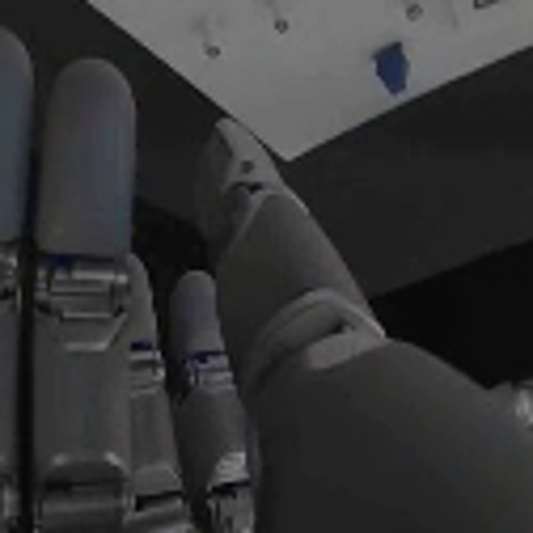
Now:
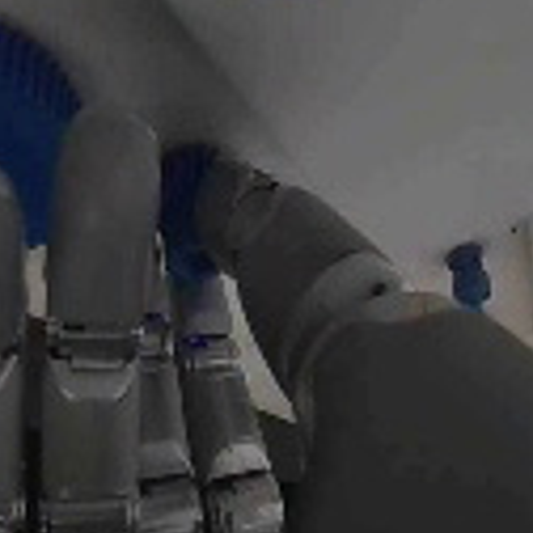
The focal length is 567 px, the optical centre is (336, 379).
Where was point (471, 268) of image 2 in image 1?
out of view
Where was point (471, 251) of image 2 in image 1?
out of view
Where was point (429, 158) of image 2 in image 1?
out of view
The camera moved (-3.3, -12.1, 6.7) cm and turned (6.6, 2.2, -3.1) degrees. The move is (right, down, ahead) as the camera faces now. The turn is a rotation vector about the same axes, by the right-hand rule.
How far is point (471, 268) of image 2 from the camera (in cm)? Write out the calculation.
In image 1: out of view, so can't triangulate
Estimated depth ≈ 19.5 cm
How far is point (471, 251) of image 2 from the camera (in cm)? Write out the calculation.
In image 1: out of view, so can't triangulate
Estimated depth ≈ 19.5 cm
